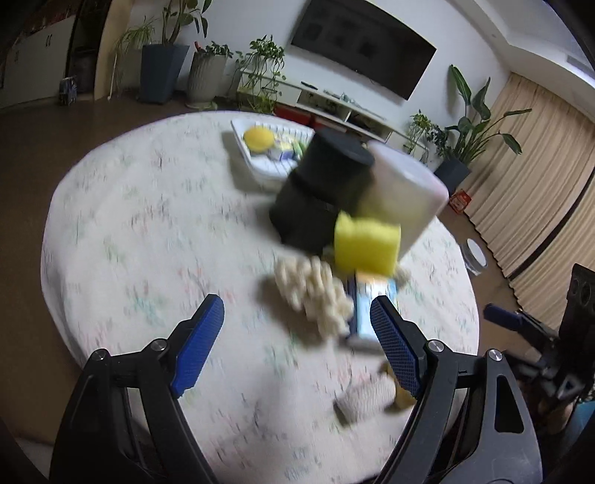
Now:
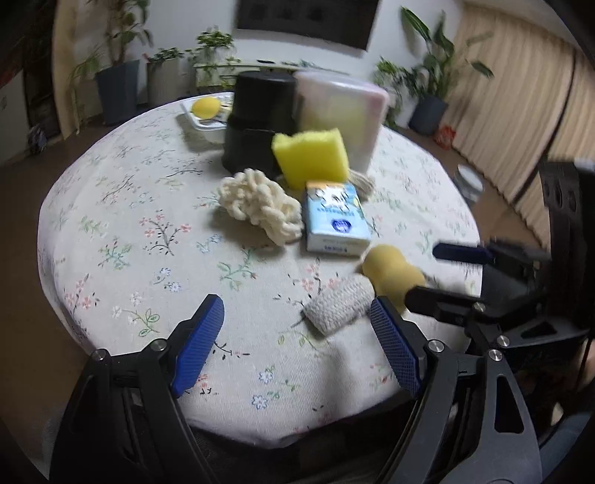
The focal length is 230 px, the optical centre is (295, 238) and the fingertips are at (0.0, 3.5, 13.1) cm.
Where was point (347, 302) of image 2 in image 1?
[371, 398]
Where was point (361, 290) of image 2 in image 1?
[384, 388]
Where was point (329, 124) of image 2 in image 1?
[390, 214]
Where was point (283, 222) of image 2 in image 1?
[339, 325]
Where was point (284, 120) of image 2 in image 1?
[349, 198]
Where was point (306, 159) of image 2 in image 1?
[363, 249]
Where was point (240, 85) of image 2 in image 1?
[315, 145]
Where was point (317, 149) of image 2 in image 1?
[378, 244]
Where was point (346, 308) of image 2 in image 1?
[370, 403]
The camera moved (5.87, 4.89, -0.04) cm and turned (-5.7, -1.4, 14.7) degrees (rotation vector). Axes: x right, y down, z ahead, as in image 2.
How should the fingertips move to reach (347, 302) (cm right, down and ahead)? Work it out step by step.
Same point in image 1: (371, 398)
Lens distortion: too large to triangulate
Depth by eye: about 14.3 cm
Right of the camera: about 3.3 cm
Down from the camera: about 4.2 cm
Offset = (right, down, depth) - fingertips = (3.3, 4.2, 14.3) - (0.0, 3.5, 13.1) = (3.3, 0.7, 1.2) cm
Would the fingertips close on that exact spot? maybe
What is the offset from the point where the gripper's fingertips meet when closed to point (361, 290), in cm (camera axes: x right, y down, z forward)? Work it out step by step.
Same point in image 1: (384, 388)
Lens distortion: too large to triangulate
Depth by eye: about 15.1 cm
Right of the camera: about 4.5 cm
Down from the camera: about 3.6 cm
Offset = (right, down, depth) - fingertips = (4.5, 3.6, 15.1) - (0.0, 3.5, 13.1) = (4.5, 0.1, 2.0) cm
Would the fingertips close on that exact spot? no
